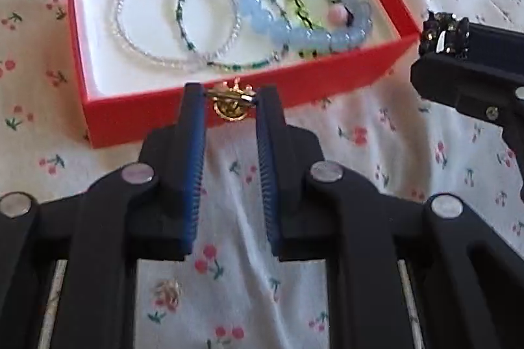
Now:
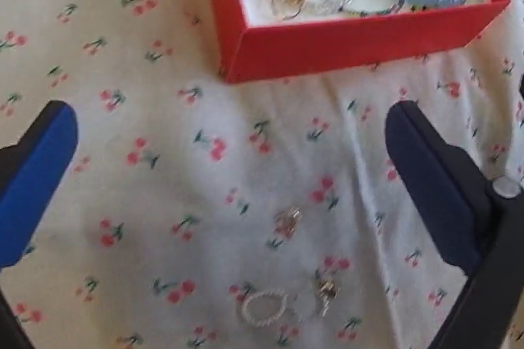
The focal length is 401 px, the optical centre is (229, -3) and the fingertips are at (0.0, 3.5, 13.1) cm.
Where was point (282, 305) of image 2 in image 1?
out of view
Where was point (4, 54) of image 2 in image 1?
out of view
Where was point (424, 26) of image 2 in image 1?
[316, 71]
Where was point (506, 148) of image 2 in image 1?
[425, 194]
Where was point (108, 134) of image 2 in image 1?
out of view
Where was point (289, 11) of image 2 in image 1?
[148, 69]
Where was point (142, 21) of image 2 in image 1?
[2, 84]
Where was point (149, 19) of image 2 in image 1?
[8, 81]
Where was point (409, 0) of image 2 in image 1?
[295, 45]
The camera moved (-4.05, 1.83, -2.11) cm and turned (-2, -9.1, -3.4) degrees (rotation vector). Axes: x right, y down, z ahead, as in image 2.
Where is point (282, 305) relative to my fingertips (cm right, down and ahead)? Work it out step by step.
In image 1: out of view, so can't triangulate
Estimated depth ≈ 14.5 cm
Right of the camera ≈ 2.5 cm
Down from the camera ≈ 14.4 cm
Offset = (right, down, depth) - fingertips = (2.5, 14.4, 14.5) - (0.0, 3.5, 13.1) = (2.5, 10.9, 1.4) cm
Would closing now pinch that exact spot? no
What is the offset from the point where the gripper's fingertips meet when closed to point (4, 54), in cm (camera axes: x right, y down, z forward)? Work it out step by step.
In image 1: out of view, so can't triangulate
Estimated depth ≈ 19.5 cm
Right of the camera ≈ -12.4 cm
Down from the camera ≈ 3.1 cm
Offset = (right, down, depth) - fingertips = (-12.4, 3.1, 19.5) - (0.0, 3.5, 13.1) = (-12.4, -0.4, 6.4) cm
Would closing now pinch that exact spot? no
